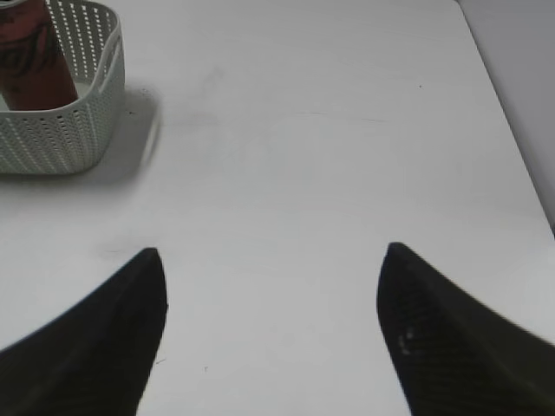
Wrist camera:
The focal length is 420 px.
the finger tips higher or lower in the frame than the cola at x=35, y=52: lower
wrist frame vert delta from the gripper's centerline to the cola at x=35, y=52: 36 mm up
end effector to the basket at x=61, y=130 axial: 216 mm
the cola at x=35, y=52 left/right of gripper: left
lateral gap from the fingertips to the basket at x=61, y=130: 156 mm to the left
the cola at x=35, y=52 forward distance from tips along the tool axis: 236 mm
